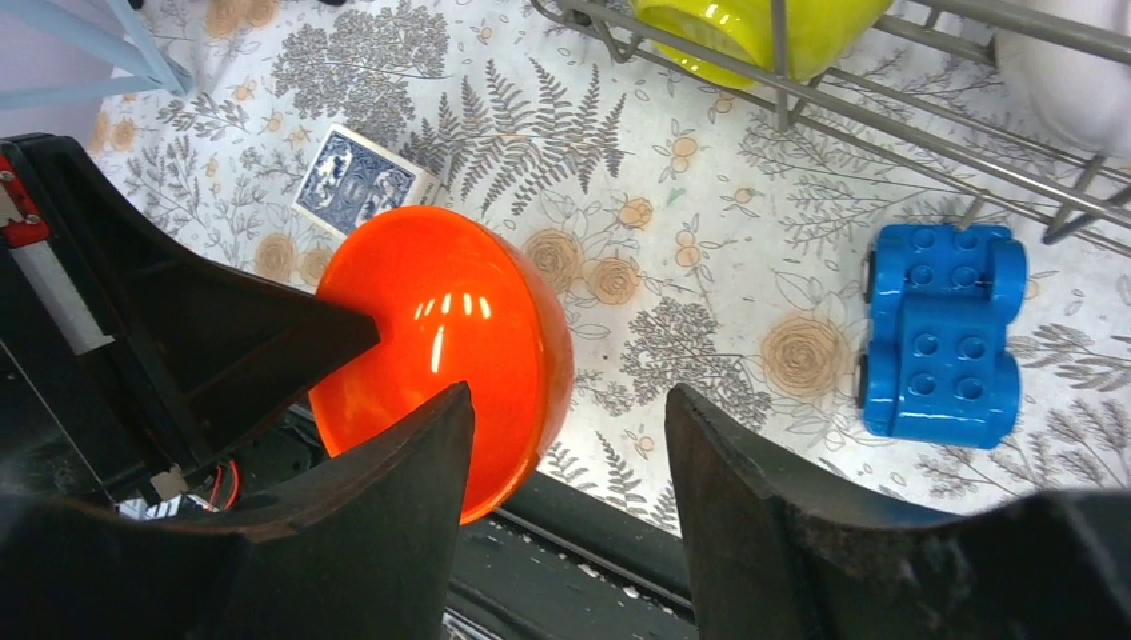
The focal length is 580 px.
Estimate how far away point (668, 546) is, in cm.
30.0
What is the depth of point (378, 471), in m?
0.09
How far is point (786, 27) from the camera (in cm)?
18.0
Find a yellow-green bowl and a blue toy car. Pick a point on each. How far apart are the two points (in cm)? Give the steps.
Yellow-green bowl: at (747, 36), depth: about 19.7 cm
Blue toy car: at (944, 276), depth: about 24.7 cm
Gap across the image: about 12.8 cm
Depth gap = 24.7 - 19.7 = 5.0 cm
Straight-line distance = sqrt(gap across the image^2 + depth gap^2) = sqrt(12.8^2 + 5.0^2) = 13.7 cm
